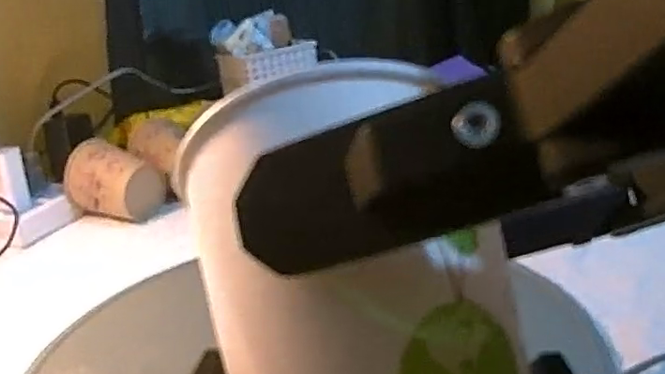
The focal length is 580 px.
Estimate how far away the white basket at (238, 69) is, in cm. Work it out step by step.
True span ≈ 11.8 cm
Edges: (219, 73), (317, 59)
Span in the image = √((317 − 219)² + (73 − 59)²) = 99 px
Distance from the camera = focal length × true span / span in the image = 580 × 11.8 / 99 = 69.1 cm
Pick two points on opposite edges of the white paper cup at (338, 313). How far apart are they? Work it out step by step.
True span ≈ 5.2 cm
Edges: (219, 346), (508, 268)
Span in the image = √((508 − 219)² + (346 − 268)²) = 299 px
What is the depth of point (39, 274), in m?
0.401
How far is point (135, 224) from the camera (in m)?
0.485
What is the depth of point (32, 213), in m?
0.461
